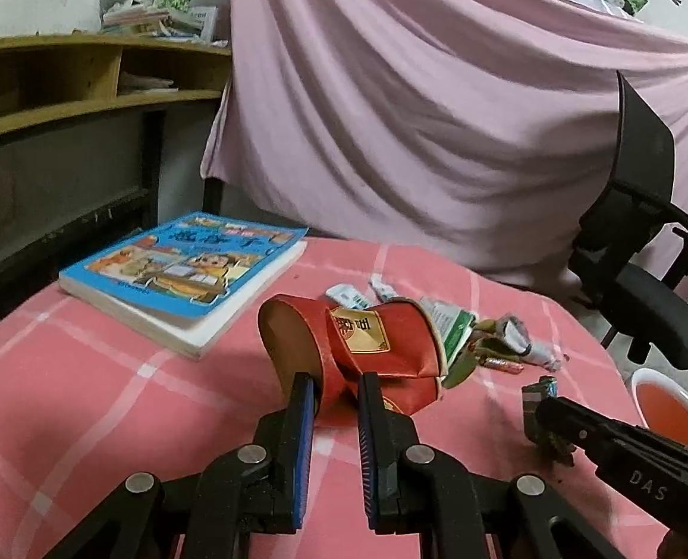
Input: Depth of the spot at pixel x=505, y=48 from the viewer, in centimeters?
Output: ~81.2 centimeters.
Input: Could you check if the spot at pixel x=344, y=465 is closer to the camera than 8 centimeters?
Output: No.
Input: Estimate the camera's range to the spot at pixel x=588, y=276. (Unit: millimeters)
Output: ~703 millimeters.
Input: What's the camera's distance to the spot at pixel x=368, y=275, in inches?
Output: ~13.8 inches.
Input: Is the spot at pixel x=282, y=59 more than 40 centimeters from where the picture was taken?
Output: Yes.
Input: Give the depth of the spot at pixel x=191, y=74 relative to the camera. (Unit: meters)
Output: ~0.892 meters.
